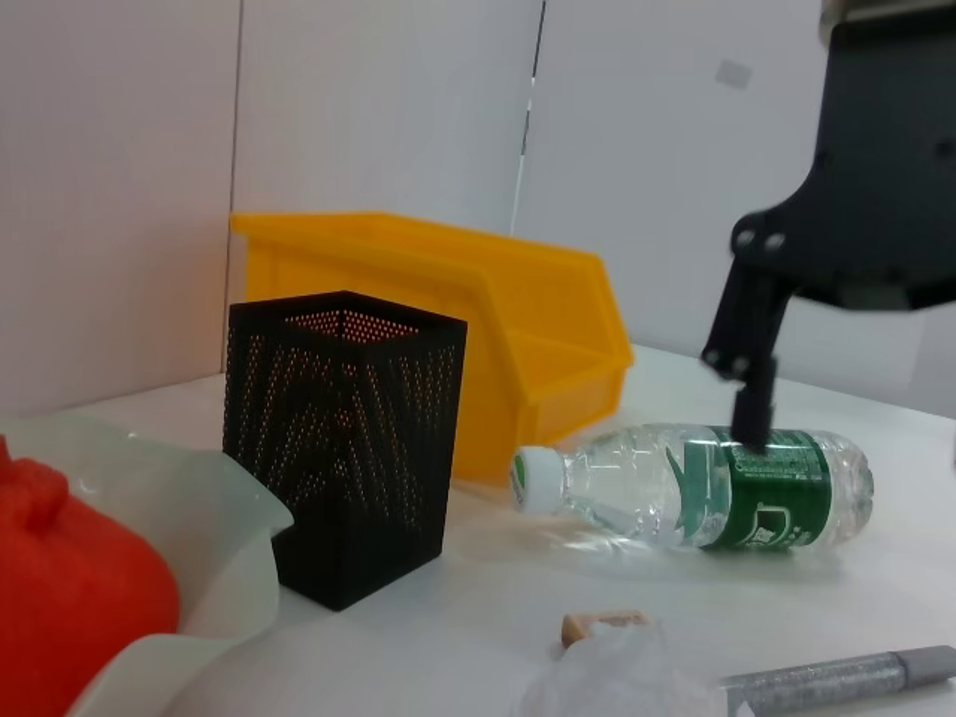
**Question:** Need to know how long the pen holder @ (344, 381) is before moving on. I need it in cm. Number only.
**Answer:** 14.3

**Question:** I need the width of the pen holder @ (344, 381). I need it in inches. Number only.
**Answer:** 3.8

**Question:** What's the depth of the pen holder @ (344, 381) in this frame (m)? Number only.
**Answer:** 0.340

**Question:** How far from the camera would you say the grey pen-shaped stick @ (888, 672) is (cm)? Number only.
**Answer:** 34.8

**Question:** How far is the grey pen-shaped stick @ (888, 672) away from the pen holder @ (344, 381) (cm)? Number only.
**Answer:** 23.3

